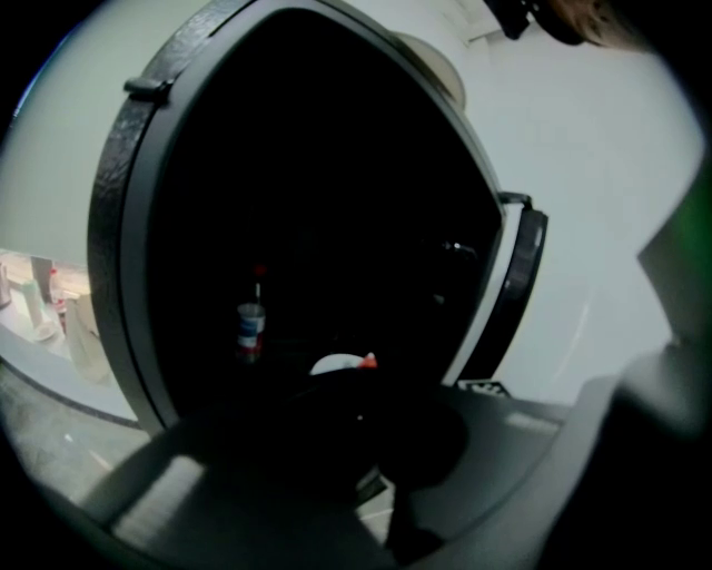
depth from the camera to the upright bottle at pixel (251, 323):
29.0 cm
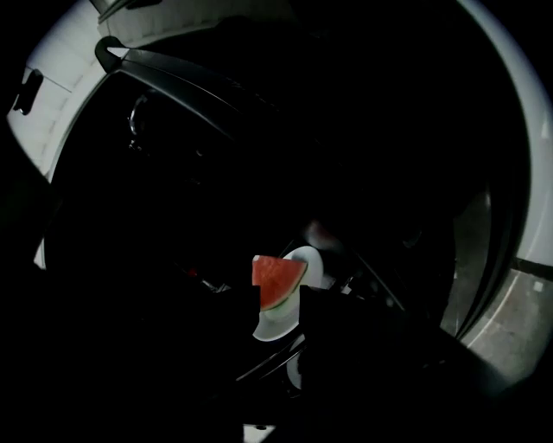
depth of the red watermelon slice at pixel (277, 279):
16.1 cm
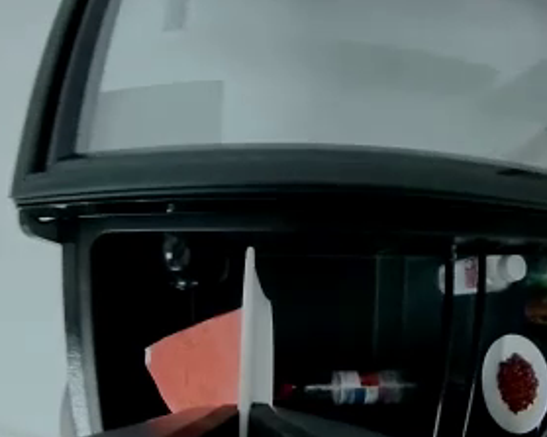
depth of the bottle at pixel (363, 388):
44.9 cm
